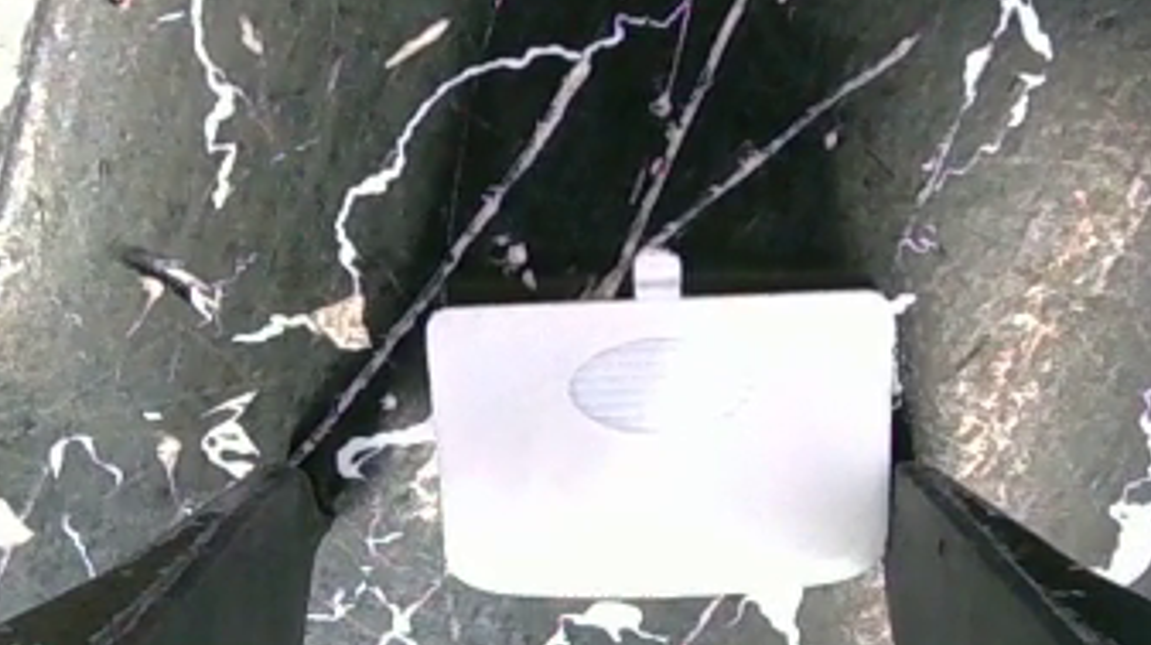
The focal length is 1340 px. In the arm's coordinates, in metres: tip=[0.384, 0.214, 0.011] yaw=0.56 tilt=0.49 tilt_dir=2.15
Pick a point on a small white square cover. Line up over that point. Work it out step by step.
Small white square cover: pixel (654, 448)
Where the gripper would land: (602, 502)
Offset right in the image ~ 0.006 m
Offset up in the image ~ 0.008 m
Image right, in the arm's axes = (cos(yaw), sin(yaw)) = (cos(0.56), sin(0.56)) = (0.847, 0.531)
Image up, in the arm's axes = (-sin(yaw), cos(yaw)) = (-0.531, 0.847)
Move = offset right * image right + offset up * image up = 0.006 * (0.847, 0.531) + 0.008 * (-0.531, 0.847) = (0.001, 0.010) m
Target = tip + move = (0.384, 0.214) + (0.001, 0.010) = (0.385, 0.224) m
Distance to move = sqrt(0.001**2 + 0.010**2) = 0.010 m
Lined up to begin with (within 0.02 m)? 0.010 < 0.02, so yes
